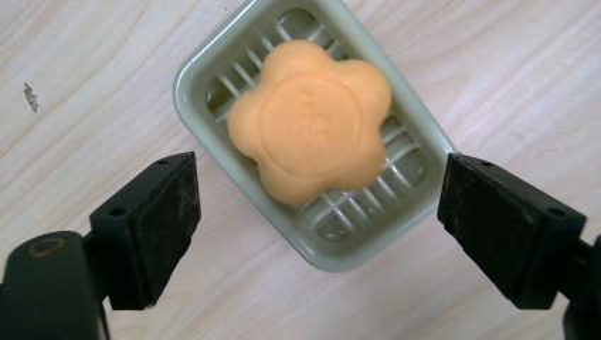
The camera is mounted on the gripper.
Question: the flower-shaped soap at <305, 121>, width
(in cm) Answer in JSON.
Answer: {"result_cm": 5.5}

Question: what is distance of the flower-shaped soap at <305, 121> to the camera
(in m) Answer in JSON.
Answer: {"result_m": 0.101}

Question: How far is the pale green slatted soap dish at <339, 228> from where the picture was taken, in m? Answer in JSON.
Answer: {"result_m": 0.154}

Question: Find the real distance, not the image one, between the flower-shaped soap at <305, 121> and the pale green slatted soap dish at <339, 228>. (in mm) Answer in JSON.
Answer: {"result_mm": 72}

